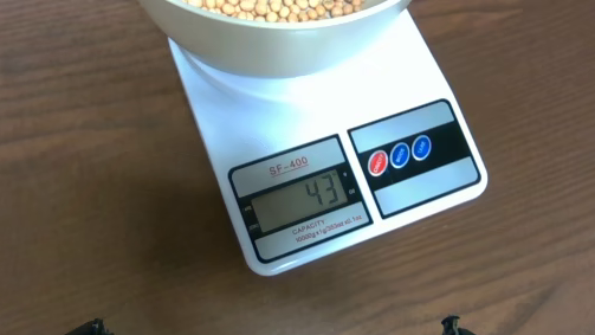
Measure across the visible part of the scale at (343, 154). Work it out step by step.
Actual size ≈ 15.0 cm
Edges: (210, 162), (444, 79)
Apparent size = √((444 - 210)² + (162 - 79)²) = 248 px
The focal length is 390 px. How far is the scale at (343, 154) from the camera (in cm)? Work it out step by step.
Distance from the camera = focal length · actual size / apparent size = 390 · 15.0 / 248 = 23.6 cm
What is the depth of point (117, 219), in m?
0.223
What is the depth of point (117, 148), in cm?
23.4
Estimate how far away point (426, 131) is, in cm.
22.8
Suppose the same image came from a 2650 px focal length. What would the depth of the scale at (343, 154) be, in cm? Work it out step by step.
Distance from the camera = focal length · actual size / apparent size = 2650 · 15.0 / 248 = 160.3 cm
